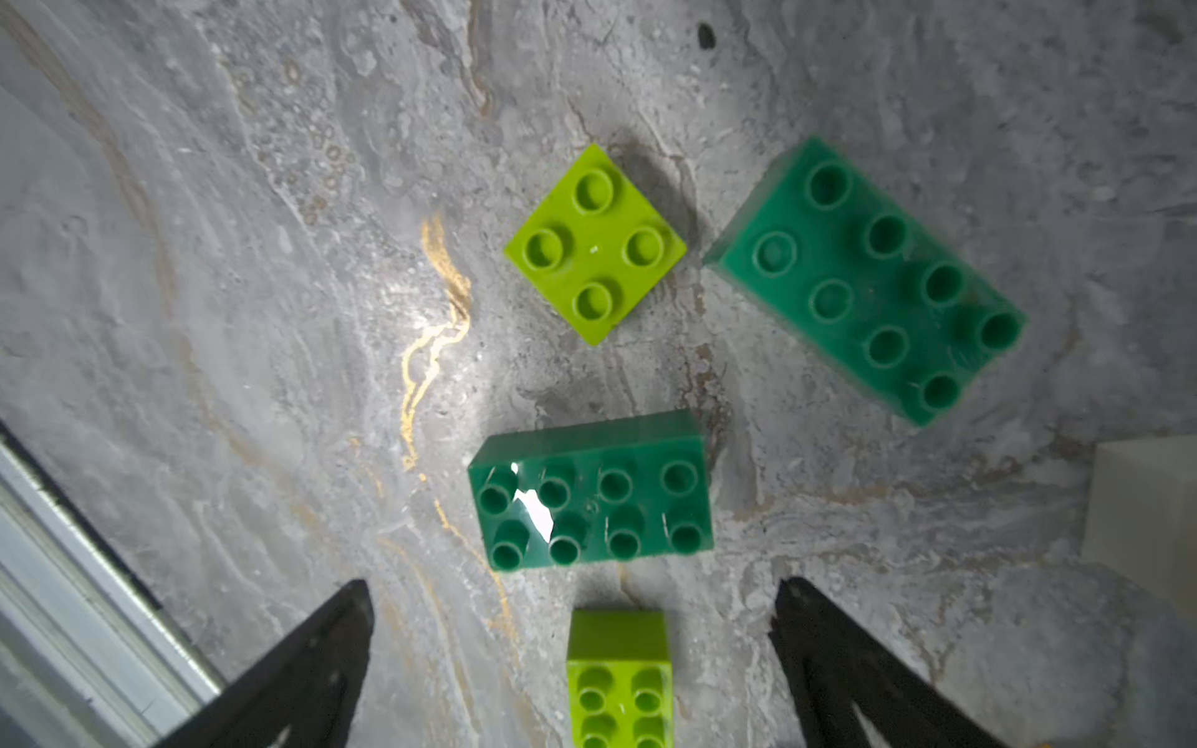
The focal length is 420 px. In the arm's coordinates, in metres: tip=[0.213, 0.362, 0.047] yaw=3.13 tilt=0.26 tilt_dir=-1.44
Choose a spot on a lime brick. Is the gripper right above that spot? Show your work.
Lime brick: at (618, 674)
Where the gripper would land: (585, 560)
Gap right in the image ≈ 0.010 m
Gap up in the image ≈ -0.038 m
Image right, in the arm's axes = (cos(yaw), sin(yaw)) = (cos(3.13), sin(3.13)) = (-1.000, 0.012)
Image up, in the arm's axes = (-sin(yaw), cos(yaw)) = (-0.012, -1.000)
Move = gap right * image right + gap up * image up = 0.010 * (-1.000, 0.012) + (-0.038) * (-0.012, -1.000) = (-0.010, 0.038) m
Goal = tip + move = (0.213, 0.362) + (-0.010, 0.038) = (0.203, 0.400) m
Length of the move = sqrt((-0.010)^2 + 0.038^2) = 0.039 m
Lined up (within 0.02 m)? 0.039 >= 0.02, so no
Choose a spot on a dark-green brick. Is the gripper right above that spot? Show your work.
Dark-green brick: at (592, 492)
Where the gripper would land: (585, 560)
Gap right in the image ≈ 0.002 m
Gap up in the image ≈ 0.018 m
Image right, in the arm's axes = (cos(yaw), sin(yaw)) = (cos(3.13), sin(3.13)) = (-1.000, 0.012)
Image up, in the arm's axes = (-sin(yaw), cos(yaw)) = (-0.012, -1.000)
Move = gap right * image right + gap up * image up = 0.002 * (-1.000, 0.012) + 0.018 * (-0.012, -1.000) = (-0.002, -0.018) m
Goal = tip + move = (0.213, 0.362) + (-0.002, -0.018) = (0.211, 0.344) m
Length of the move = sqrt((-0.002)^2 + (-0.018)^2) = 0.018 m
Lined up (within 0.02 m)? 0.018 < 0.02, so yes
